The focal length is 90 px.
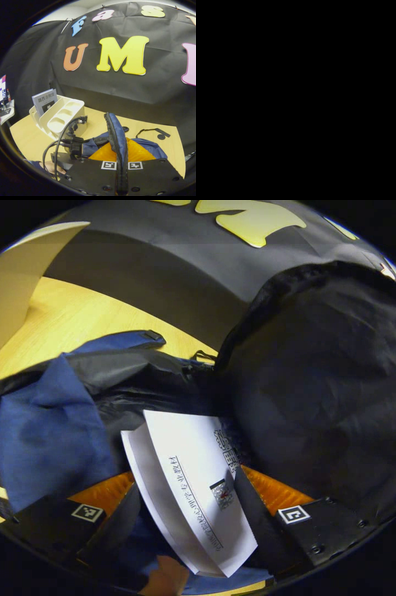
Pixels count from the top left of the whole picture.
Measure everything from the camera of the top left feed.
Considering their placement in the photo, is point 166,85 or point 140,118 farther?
point 140,118

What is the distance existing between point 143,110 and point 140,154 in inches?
20.02

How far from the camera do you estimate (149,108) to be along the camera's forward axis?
0.480 m

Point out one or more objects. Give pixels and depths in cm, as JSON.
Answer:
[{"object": "white shelf", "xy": [62, 117], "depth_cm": 41.5}]

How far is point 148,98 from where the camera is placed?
0.462m

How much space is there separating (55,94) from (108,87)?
37.6cm

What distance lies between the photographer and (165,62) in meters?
0.338

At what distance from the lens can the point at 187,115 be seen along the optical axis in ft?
1.047

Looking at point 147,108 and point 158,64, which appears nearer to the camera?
point 158,64

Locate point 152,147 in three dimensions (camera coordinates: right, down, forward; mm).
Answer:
(227, 260, 279)

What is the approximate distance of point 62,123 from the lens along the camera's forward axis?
392 mm

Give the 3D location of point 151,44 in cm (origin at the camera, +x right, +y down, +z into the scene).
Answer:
(28.6, -38.6, 35.7)

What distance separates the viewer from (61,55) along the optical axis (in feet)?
2.744

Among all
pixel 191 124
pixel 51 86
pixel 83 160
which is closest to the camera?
pixel 83 160

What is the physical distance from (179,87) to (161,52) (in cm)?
26.6

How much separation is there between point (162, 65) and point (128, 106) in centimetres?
38.0

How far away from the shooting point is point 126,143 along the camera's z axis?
0.329ft

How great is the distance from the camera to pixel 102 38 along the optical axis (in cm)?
54.4
